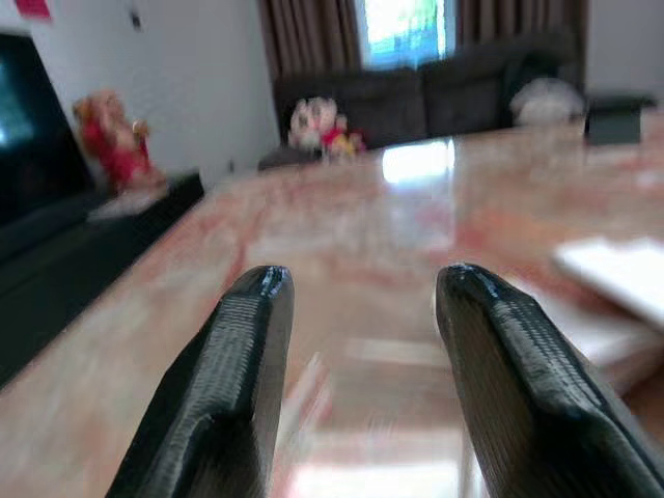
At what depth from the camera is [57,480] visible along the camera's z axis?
0.23 m

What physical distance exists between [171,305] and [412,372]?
10.01 inches

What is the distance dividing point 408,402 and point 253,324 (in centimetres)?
18.6

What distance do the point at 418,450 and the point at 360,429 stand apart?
34 mm

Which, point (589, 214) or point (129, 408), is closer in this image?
point (129, 408)

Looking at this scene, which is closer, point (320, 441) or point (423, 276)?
point (320, 441)

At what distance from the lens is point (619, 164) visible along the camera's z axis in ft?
1.76

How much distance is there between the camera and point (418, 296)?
1.096ft

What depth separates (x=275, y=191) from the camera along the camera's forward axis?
72.7 cm

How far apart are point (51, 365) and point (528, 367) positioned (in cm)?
39.3

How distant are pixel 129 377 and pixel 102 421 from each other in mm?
42

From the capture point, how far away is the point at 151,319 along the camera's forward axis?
382mm

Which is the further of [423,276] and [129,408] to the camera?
[423,276]

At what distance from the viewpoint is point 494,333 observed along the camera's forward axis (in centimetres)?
6.9

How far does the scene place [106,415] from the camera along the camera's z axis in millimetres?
273

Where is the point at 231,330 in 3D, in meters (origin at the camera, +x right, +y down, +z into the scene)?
(-0.017, 0.014, 0.068)

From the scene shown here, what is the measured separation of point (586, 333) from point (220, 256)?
38.3 cm

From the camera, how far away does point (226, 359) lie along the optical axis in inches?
2.46

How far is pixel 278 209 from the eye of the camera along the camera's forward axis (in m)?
0.63

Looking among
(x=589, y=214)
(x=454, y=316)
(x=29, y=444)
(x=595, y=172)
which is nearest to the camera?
(x=454, y=316)

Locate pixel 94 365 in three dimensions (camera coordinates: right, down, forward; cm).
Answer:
(-19.2, 9.5, 32.9)

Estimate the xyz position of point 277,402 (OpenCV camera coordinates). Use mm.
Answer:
(-11, 29, 77)

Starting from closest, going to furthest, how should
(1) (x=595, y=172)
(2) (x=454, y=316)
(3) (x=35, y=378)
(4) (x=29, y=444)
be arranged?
(2) (x=454, y=316) < (4) (x=29, y=444) < (3) (x=35, y=378) < (1) (x=595, y=172)
